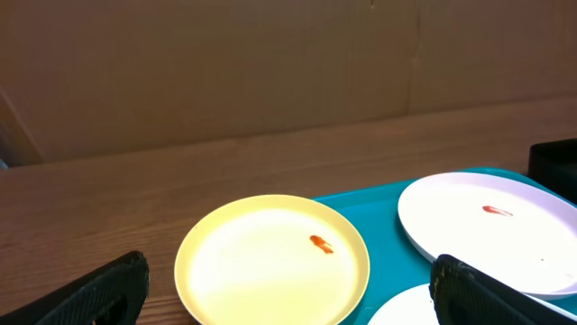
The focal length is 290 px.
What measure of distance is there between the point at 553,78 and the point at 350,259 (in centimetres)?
68.7

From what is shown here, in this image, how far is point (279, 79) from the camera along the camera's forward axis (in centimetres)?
56.5

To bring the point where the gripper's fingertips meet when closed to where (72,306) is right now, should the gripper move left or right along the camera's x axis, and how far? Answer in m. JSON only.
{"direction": "left", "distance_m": 0.047}

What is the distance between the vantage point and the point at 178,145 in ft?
1.97

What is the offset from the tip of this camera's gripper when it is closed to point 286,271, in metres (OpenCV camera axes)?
(-0.003, 0.074, 0.199)

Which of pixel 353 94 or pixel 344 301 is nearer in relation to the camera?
pixel 344 301

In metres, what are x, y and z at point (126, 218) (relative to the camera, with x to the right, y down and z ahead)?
(-0.227, 0.077, 0.405)

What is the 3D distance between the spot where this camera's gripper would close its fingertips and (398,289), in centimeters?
22.0

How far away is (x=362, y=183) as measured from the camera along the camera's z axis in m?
0.42

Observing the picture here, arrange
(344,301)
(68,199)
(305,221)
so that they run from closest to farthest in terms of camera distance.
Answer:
(344,301)
(305,221)
(68,199)

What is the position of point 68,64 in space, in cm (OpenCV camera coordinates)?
(-38.8, -17.3, 50.7)

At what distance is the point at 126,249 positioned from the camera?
1.160 feet

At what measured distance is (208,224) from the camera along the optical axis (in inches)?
12.68

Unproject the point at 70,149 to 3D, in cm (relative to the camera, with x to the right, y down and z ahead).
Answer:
(-44.3, -2.9, 58.6)

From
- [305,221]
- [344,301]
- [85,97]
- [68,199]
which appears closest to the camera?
[344,301]

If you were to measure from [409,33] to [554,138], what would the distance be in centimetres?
30.4

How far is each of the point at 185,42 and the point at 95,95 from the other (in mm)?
199

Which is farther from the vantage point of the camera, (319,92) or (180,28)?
(319,92)

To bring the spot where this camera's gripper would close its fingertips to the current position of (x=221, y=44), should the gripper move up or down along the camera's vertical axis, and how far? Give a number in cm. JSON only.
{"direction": "up", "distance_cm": 24.5}

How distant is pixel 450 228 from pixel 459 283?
28.2 cm

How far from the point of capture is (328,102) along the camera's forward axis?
0.60 m

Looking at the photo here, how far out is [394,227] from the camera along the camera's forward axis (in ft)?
1.12

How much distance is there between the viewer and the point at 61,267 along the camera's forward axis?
337 mm

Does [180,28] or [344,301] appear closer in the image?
[344,301]

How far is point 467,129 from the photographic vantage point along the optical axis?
540 mm

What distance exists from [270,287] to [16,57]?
57.7 centimetres

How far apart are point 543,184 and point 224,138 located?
52.3cm
